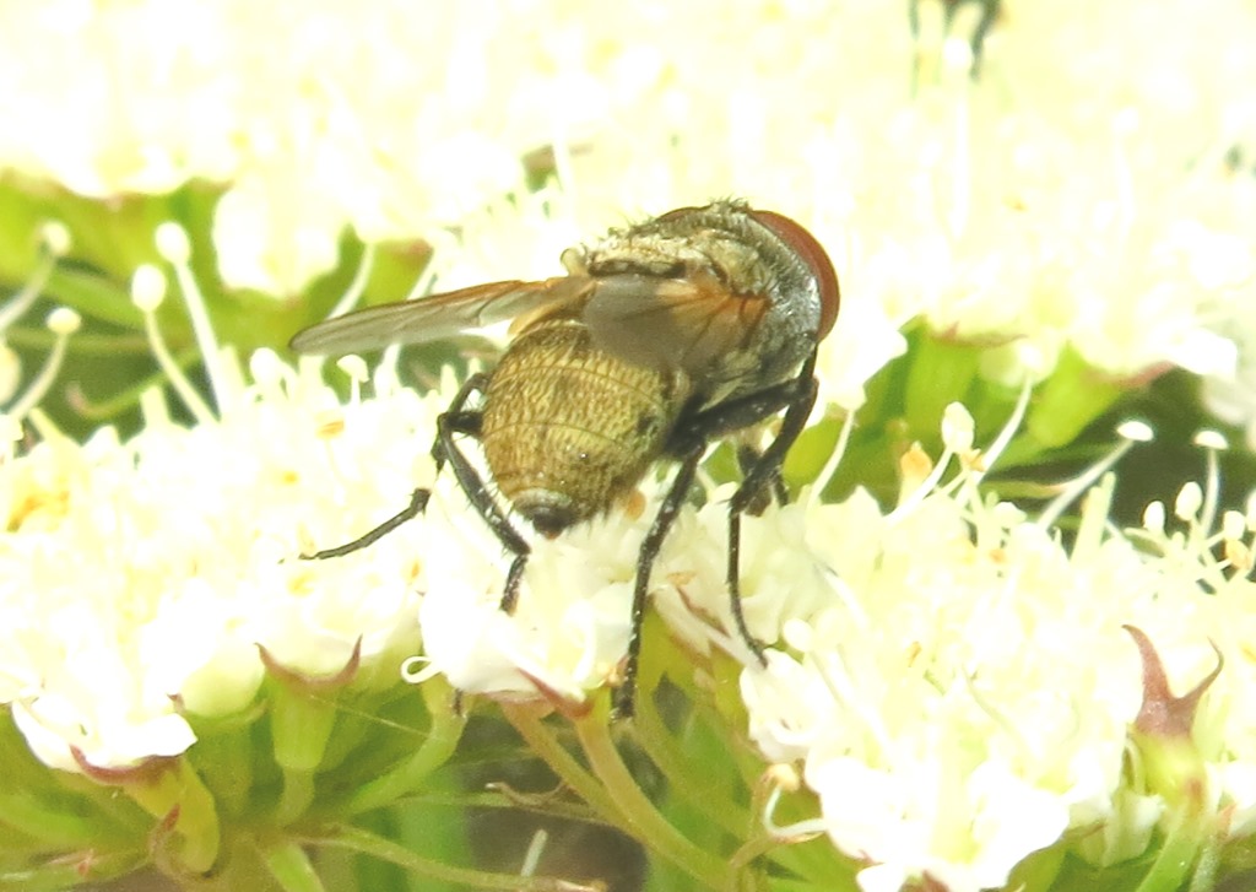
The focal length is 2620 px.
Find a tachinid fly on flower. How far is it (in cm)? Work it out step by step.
Location: (623, 378)
Opposite edges: (310, 556), (838, 292)
Apparent span = sqrt((838 - 310)^2 + (556 - 292)^2) = 590 px
Actual span ≈ 1.1 cm
Distance = focal length * actual span / apparent span = 2620 * 1.1 / 590 = 4.9 cm
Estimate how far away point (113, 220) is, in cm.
6.7
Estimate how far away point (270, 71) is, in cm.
7.0
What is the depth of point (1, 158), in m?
0.068
